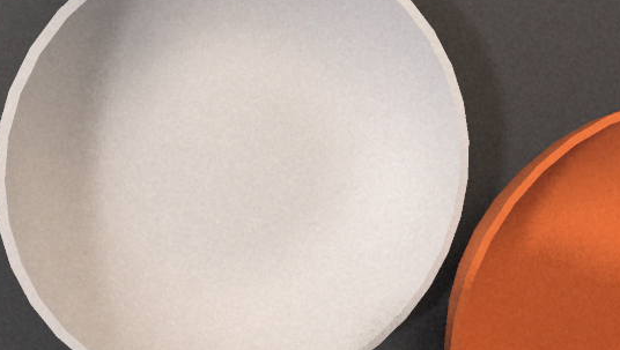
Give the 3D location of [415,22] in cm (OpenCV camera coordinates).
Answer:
(3.2, -4.7, 21.4)

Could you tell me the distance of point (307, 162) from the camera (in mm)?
241

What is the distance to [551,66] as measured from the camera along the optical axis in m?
0.269

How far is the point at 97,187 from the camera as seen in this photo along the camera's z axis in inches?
8.58

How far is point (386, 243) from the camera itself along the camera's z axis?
24.4 centimetres

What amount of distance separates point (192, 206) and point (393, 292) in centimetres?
7.3

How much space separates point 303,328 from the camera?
24.0cm

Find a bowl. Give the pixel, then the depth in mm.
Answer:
(230,165), 233 mm

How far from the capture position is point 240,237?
239mm

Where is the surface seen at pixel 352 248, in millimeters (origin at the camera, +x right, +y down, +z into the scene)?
(14, 26, 247)

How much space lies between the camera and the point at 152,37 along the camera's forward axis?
0.211m

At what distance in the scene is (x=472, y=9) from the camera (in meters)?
0.254
